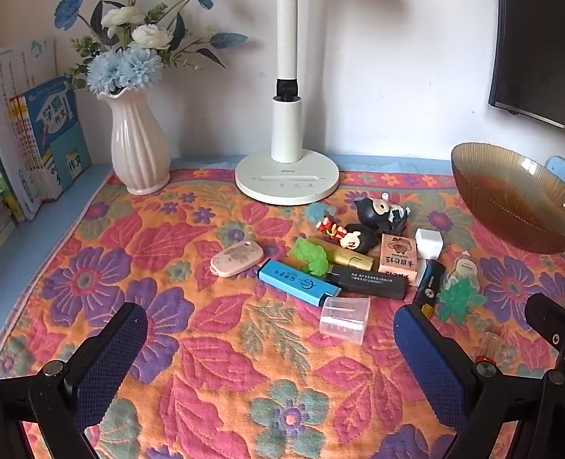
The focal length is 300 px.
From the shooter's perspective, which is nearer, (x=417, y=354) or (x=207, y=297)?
(x=417, y=354)

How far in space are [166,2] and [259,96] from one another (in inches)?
9.53

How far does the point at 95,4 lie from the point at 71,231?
16.17 inches

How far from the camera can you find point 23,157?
1.132 feet

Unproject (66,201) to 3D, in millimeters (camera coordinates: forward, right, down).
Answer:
(418, -380, -46)

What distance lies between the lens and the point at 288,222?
0.367 meters

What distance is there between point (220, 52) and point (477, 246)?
0.489 metres

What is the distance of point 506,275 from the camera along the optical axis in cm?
28.5

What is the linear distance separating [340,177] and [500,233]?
0.257m

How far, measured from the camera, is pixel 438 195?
42.2 cm

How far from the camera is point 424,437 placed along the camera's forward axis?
160 mm

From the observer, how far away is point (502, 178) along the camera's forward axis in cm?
43.5

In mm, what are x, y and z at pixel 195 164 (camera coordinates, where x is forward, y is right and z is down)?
(479, -148, -110)

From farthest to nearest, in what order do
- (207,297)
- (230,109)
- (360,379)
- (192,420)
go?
(230,109), (207,297), (360,379), (192,420)

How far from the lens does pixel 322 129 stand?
52.0 cm

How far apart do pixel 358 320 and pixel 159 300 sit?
184mm

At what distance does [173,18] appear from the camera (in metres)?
0.334

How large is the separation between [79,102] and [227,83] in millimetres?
313

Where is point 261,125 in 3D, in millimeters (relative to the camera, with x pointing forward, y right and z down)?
(510, -36, -189)

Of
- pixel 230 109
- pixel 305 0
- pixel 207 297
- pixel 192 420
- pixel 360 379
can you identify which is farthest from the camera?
pixel 230 109

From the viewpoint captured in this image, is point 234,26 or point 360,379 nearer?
point 360,379

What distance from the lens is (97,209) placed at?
0.377 meters

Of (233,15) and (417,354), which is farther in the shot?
(233,15)
